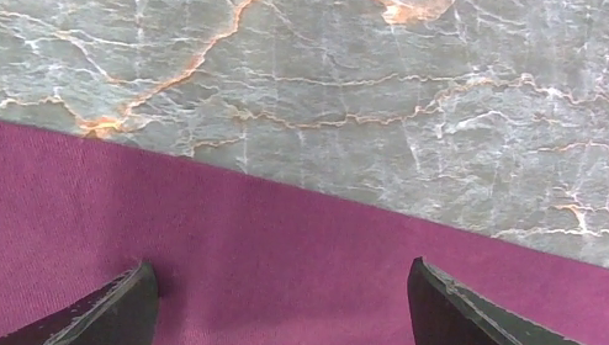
Work out how much farther the point at <517, 118> lies from the camera than the point at <236, 148> does.
3.9 cm
The point at <517, 118> to the point at <275, 213>, how far?
9.8 cm
Let me know the depth of the point at <14, 115>.
13.5 cm
Tell me the distance between the point at <273, 64> and the point at <0, 110>.
7.5 cm
